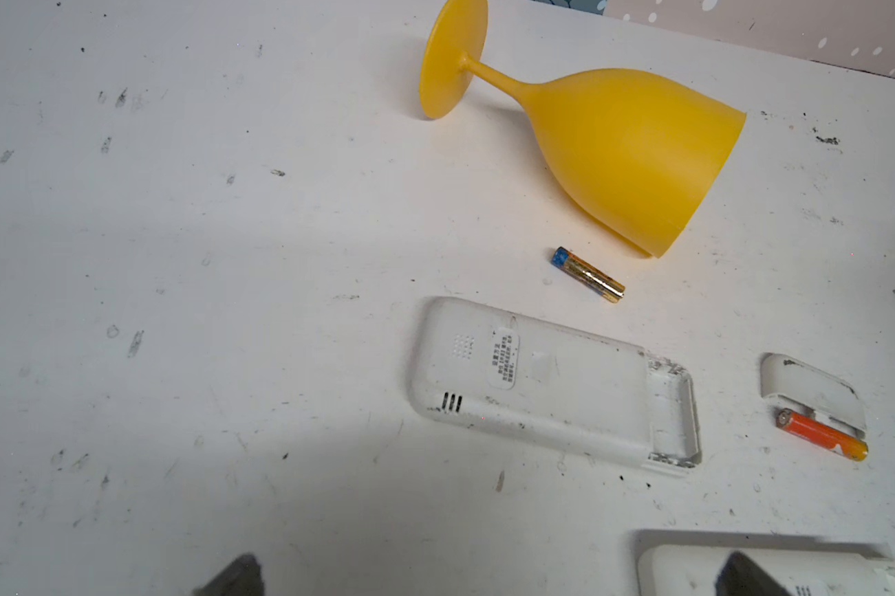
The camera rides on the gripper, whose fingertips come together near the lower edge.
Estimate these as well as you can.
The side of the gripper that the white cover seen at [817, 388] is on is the right.
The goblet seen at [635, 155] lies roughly 8 in from the fingertips.
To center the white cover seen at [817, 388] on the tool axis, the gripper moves 7 in right and 2 in down.
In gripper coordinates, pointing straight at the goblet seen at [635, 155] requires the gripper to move up.
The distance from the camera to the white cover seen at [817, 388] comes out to 10 in.
